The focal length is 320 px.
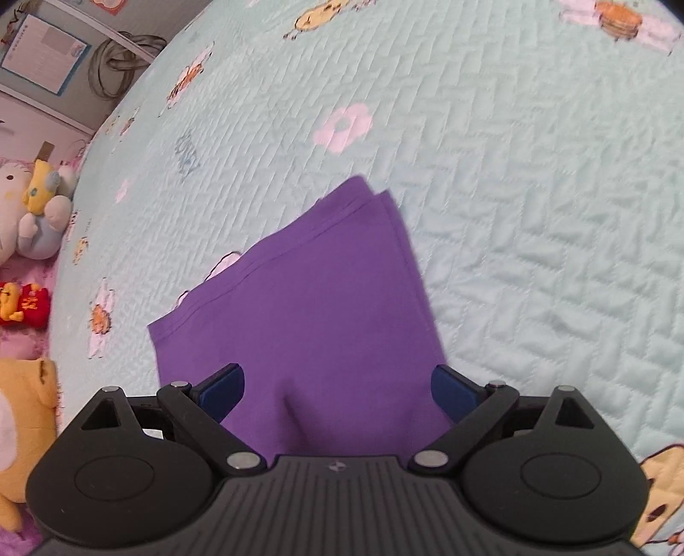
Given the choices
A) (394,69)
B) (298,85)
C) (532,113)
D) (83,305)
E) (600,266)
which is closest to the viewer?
(600,266)

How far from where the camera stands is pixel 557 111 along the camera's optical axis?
0.151m

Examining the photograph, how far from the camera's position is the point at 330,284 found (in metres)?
0.193

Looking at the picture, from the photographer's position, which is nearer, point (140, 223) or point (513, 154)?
point (513, 154)

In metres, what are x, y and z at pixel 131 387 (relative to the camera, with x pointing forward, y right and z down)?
(0.329, -0.262, 0.124)

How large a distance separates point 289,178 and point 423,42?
0.182 meters

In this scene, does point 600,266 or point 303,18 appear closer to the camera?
point 600,266

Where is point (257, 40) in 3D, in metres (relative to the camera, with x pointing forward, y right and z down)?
(0.375, -0.126, -0.391)

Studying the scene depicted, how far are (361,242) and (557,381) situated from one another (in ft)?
0.454

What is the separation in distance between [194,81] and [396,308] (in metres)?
0.568

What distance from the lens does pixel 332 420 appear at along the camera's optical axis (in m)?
0.176

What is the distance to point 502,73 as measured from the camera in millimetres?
175

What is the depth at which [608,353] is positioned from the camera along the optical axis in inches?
4.61

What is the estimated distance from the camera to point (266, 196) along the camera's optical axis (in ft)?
0.869

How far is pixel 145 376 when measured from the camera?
31.5cm

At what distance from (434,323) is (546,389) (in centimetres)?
7.3

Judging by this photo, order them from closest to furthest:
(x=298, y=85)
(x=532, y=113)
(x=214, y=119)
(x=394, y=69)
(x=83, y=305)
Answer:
(x=532, y=113), (x=394, y=69), (x=298, y=85), (x=214, y=119), (x=83, y=305)

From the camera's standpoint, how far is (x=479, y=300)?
0.161 m

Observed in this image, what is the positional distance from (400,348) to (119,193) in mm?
617

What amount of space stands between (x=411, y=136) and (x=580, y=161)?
12.0 cm

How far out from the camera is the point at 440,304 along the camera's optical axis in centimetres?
17.2

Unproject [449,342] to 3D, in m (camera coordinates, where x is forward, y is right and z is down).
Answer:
(0.165, 0.061, 0.028)

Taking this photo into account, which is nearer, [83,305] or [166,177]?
[166,177]
